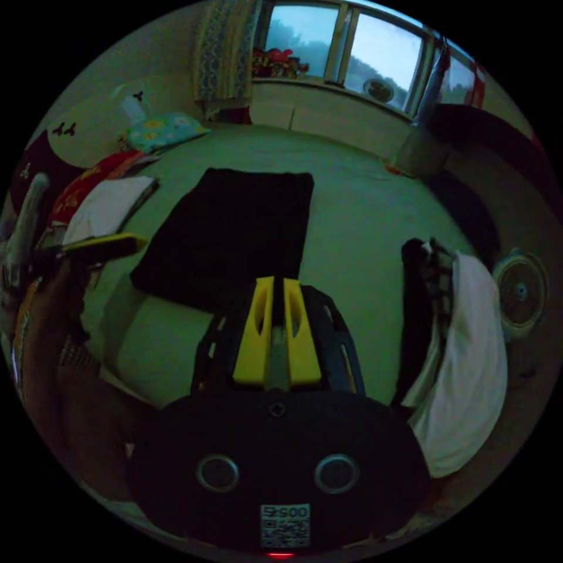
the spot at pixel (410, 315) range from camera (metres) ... 0.298
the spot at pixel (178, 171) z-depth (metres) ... 0.546
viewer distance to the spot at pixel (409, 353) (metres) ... 0.258
